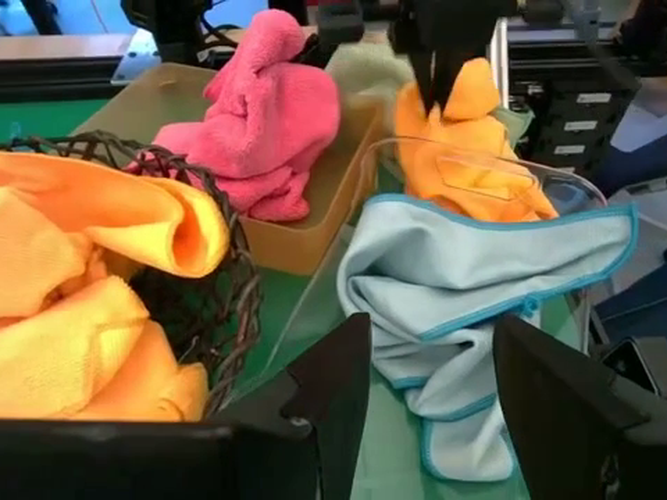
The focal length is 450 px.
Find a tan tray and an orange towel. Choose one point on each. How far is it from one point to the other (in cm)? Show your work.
Tan tray: at (159, 102), depth ~ 47.6 cm
Orange towel: at (480, 186), depth ~ 38.5 cm
Difference in the image plane ~ 33.7 cm
Depth difference = 47.6 - 38.5 = 9.1 cm
Distance = sqrt(difference in the image plane**2 + depth difference**2) = sqrt(33.7**2 + 9.1**2) = 34.9 cm
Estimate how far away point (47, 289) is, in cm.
24.0
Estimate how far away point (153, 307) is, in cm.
35.0
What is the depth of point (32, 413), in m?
0.207
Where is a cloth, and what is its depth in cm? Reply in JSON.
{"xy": [439, 270], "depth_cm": 30.8}
